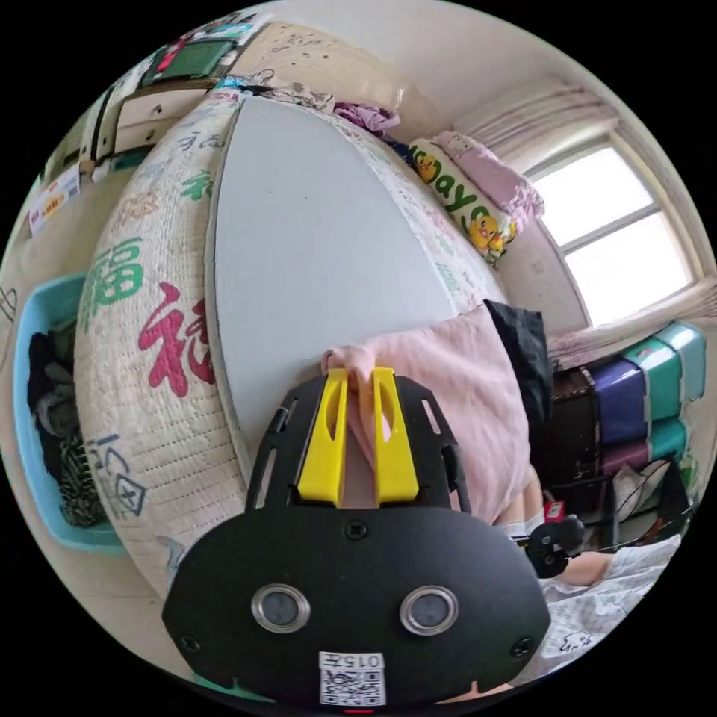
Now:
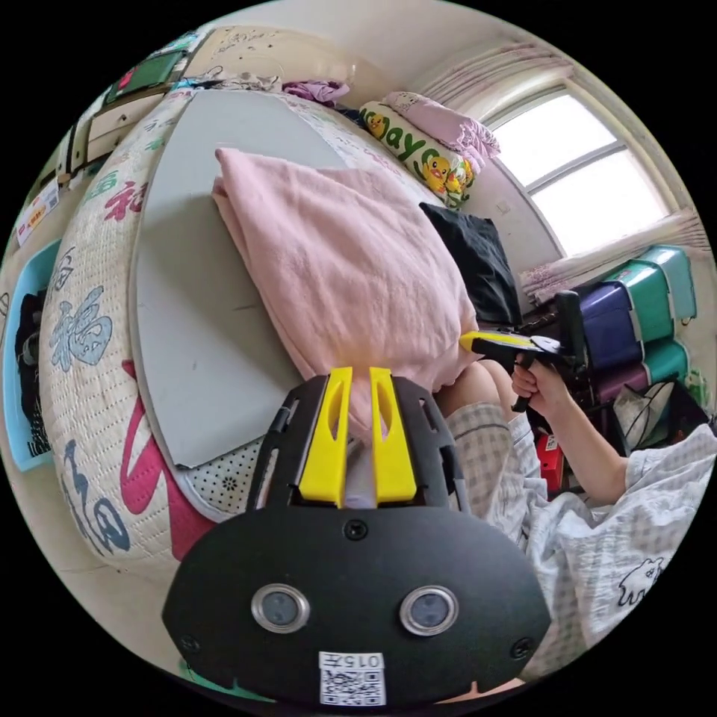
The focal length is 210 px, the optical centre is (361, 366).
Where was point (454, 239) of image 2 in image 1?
[511, 342]
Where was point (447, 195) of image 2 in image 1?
[488, 252]
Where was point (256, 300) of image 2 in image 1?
hidden
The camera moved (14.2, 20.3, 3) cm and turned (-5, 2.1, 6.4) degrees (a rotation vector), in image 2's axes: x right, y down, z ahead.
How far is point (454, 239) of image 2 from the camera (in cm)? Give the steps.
In image 1: (511, 342)
Lens distortion: too large to triangulate
Estimated depth ≈ 49.2 cm
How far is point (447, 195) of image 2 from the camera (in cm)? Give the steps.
In image 1: (488, 252)
Lens distortion: too large to triangulate
Estimated depth ≈ 108.1 cm
